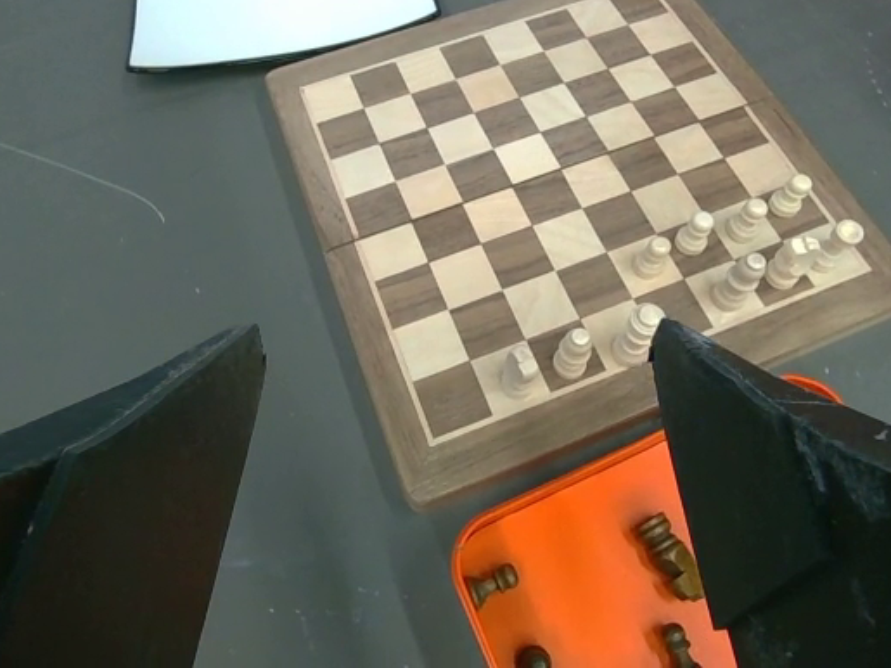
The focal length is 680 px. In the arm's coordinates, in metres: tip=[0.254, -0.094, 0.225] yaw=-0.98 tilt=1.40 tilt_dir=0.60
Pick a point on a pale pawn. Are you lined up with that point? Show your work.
Pale pawn: at (730, 291)
Going straight down, the gripper lands at: (473, 509)
Offset right in the image ≈ 0.131 m
Offset up in the image ≈ 0.097 m
Image right, in the arm's axes = (cos(yaw), sin(yaw)) = (cos(-0.98), sin(-0.98)) = (0.557, -0.830)
Image up, in the arm's axes = (-sin(yaw), cos(yaw)) = (0.830, 0.557)
Move = offset right · image right + offset up · image up = 0.131 · (0.557, -0.830) + 0.097 · (0.830, 0.557) = (0.153, -0.055) m
New position = tip + move = (0.254, -0.094) + (0.153, -0.055) = (0.407, -0.149) m
Distance to move = √(0.153² + (-0.055)²) = 0.163 m
Lined up (within 0.02 m)? 0.163 ≥ 0.02, so no
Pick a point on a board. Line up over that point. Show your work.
Board: at (488, 156)
Going straight down, the gripper lands at: (473, 509)
Offset right in the image ≈ 0.012 m
Offset up in the image ≈ 0.192 m
Image right, in the arm's axes = (cos(yaw), sin(yaw)) = (cos(-0.98), sin(-0.98)) = (0.557, -0.830)
Image up, in the arm's axes = (-sin(yaw), cos(yaw)) = (0.830, 0.557)
Move = offset right · image right + offset up · image up = 0.012 · (0.557, -0.830) + 0.192 · (0.830, 0.557) = (0.166, 0.097) m
New position = tip + move = (0.254, -0.094) + (0.166, 0.097) = (0.420, 0.003) m
Distance to move = √(0.166² + 0.097²) = 0.192 m
Lined up to begin with (within 0.02 m)? 0.192 ≥ 0.02, so no
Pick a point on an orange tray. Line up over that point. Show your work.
Orange tray: at (589, 599)
Going straight down, the gripper lands at: (473, 509)
Offset right in the image ≈ 0.053 m
Offset up in the image ≈ -0.039 m
Image right, in the arm's axes = (cos(yaw), sin(yaw)) = (cos(-0.98), sin(-0.98)) = (0.557, -0.830)
Image up, in the arm's axes = (-sin(yaw), cos(yaw)) = (0.830, 0.557)
Move = offset right · image right + offset up · image up = 0.053 · (0.557, -0.830) + (-0.039) · (0.830, 0.557) = (-0.003, -0.066) m
New position = tip + move = (0.254, -0.094) + (-0.003, -0.066) = (0.251, -0.160) m
Distance to move = √((-0.003)² + (-0.066)²) = 0.066 m
Lined up to begin with (within 0.02 m)? 0.066 ≥ 0.02, so no
